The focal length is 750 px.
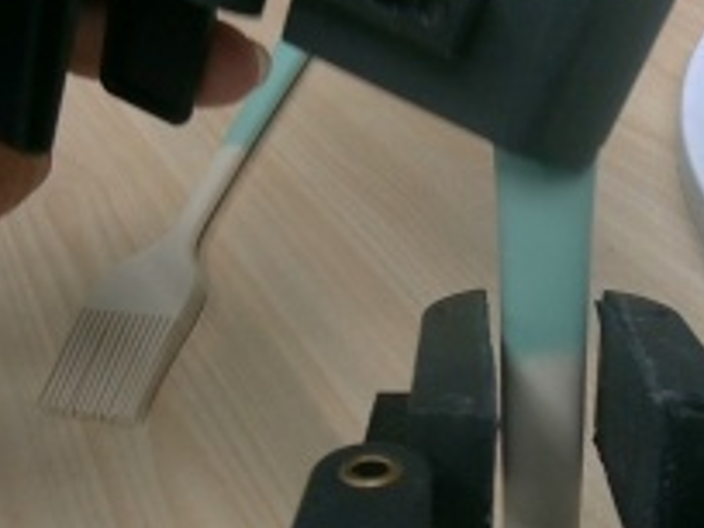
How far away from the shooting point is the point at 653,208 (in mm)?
196

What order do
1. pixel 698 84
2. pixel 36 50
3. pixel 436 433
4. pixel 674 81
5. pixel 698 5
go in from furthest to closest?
1. pixel 698 5
2. pixel 674 81
3. pixel 698 84
4. pixel 36 50
5. pixel 436 433

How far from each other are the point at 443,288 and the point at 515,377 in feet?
0.37

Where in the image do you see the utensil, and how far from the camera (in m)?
[543, 322], 0.082 m

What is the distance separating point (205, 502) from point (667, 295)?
120 millimetres

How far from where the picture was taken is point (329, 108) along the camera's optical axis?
10.35 inches

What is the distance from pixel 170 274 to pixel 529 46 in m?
0.16

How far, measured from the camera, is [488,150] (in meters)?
0.23

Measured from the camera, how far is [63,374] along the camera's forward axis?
207 mm

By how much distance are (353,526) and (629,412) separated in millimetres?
36

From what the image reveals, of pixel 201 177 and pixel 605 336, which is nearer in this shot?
pixel 605 336

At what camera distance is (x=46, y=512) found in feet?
0.61

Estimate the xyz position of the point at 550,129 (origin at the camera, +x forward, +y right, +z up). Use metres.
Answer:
(0.071, 0.019, 0.013)

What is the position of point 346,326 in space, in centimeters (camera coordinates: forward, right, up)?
(19.8, -0.1, -1.6)

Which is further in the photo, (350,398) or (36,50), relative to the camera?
(350,398)

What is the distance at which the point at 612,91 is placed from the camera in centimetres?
6.8

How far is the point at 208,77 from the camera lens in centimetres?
14.0

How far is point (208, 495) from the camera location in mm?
176
